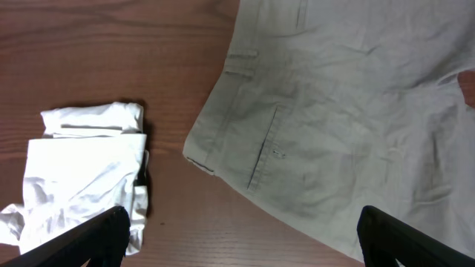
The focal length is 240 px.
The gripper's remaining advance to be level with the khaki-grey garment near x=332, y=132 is 264 mm.
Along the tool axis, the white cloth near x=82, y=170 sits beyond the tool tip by 204 mm.
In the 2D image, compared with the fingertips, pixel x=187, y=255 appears lower.
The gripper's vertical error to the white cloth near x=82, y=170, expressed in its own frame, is 121 mm down.
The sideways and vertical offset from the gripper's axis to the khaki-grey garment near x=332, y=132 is 143 mm right and 90 mm down.
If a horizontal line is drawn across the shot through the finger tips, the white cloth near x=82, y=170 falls above it.
